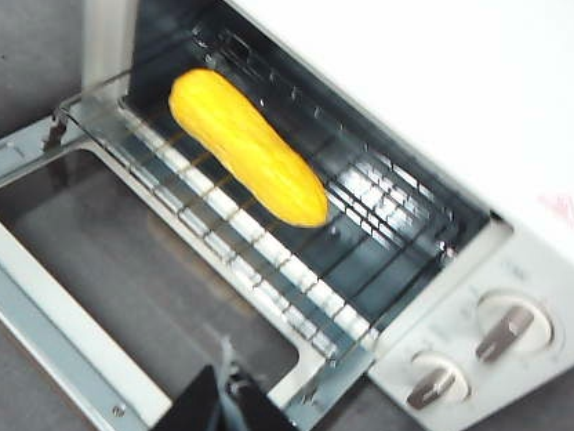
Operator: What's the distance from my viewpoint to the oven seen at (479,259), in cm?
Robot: Around 30.4 centimeters.
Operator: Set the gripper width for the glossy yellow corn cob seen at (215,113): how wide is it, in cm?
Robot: Around 3.9 centimeters.
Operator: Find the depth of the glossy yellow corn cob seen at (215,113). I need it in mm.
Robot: Around 390 millimeters.
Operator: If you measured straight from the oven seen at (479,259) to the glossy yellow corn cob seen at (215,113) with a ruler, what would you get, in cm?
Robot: Around 18.0 centimeters.
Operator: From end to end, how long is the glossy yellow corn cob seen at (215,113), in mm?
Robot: Around 131 millimeters.
